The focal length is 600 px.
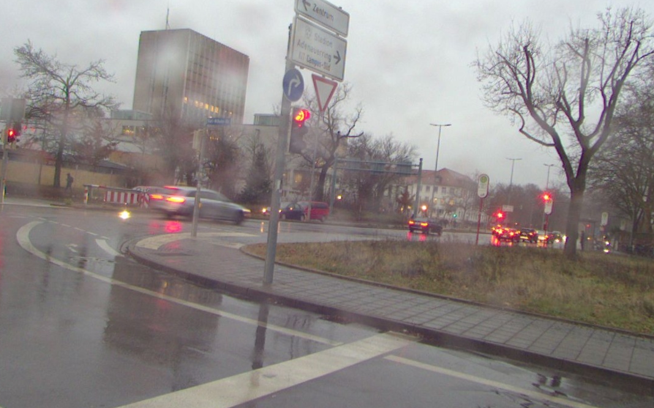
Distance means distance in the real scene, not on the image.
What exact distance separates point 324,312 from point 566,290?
5786 millimetres

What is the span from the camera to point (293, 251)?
1625 cm

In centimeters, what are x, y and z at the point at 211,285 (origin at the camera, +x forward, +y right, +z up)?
(1075, -209, -141)

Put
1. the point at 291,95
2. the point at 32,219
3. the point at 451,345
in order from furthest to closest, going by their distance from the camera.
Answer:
the point at 32,219
the point at 291,95
the point at 451,345

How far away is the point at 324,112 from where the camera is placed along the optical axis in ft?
37.8

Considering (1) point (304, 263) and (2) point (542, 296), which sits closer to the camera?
(2) point (542, 296)

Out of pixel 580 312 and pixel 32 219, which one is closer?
pixel 580 312

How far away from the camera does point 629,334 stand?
395 inches

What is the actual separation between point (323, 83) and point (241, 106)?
164cm

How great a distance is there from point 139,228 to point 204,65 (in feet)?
71.4

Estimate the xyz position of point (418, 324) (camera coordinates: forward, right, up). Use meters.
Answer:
(8.84, 1.32, -1.69)

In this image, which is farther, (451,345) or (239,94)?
(239,94)

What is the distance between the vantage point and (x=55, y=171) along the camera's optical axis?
63.6 meters

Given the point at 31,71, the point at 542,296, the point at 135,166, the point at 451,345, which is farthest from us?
the point at 135,166

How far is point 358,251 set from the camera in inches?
685

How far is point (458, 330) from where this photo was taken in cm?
885

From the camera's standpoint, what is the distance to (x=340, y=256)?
49.4 feet

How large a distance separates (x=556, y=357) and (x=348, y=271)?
18.8 ft

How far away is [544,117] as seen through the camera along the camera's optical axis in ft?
84.0

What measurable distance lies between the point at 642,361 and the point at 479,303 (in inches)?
129

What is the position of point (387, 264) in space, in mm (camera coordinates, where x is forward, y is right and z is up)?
(14250, 1413, -1371)

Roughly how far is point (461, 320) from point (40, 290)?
20.7 ft

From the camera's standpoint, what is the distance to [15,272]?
30.1ft
